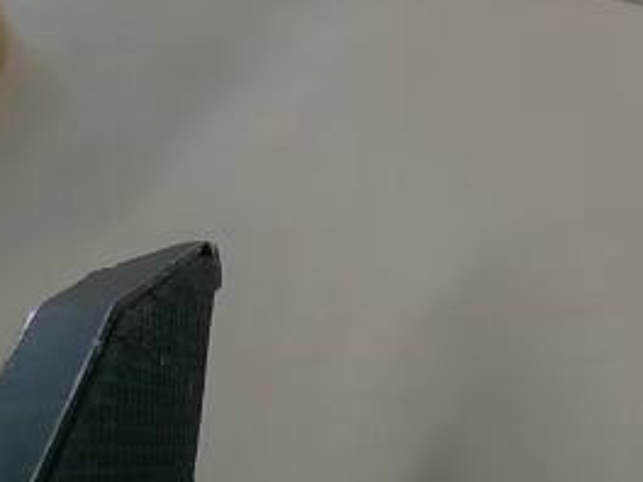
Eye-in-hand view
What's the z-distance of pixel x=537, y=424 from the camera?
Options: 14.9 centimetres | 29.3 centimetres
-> 14.9 centimetres
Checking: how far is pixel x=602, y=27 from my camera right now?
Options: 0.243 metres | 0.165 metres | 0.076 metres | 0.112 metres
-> 0.243 metres
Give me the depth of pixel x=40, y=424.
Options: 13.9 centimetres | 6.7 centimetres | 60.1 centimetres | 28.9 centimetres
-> 6.7 centimetres
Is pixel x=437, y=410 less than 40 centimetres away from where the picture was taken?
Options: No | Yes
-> Yes
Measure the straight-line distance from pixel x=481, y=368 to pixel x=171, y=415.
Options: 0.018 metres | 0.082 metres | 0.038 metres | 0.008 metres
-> 0.082 metres
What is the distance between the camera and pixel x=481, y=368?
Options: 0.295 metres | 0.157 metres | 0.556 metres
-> 0.157 metres
